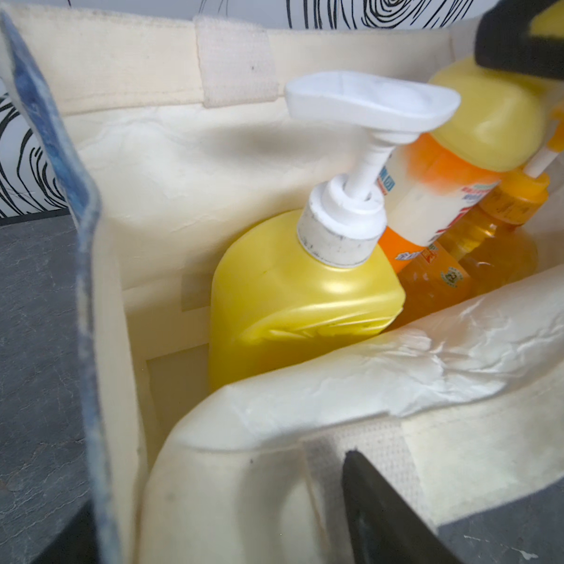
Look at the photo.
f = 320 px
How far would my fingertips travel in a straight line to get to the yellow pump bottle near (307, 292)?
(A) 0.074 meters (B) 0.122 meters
(A) 0.074 meters
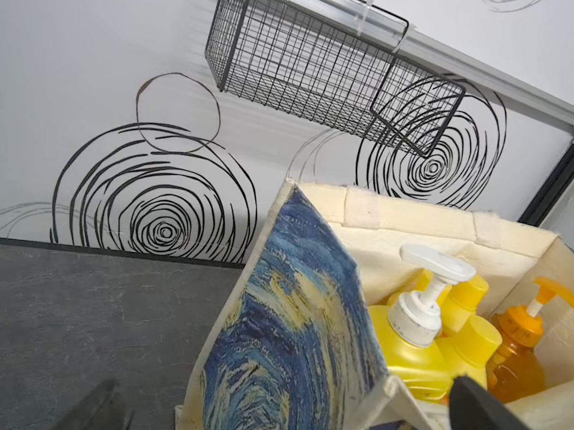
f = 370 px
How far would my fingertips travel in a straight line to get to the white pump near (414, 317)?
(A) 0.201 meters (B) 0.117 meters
(A) 0.201 meters
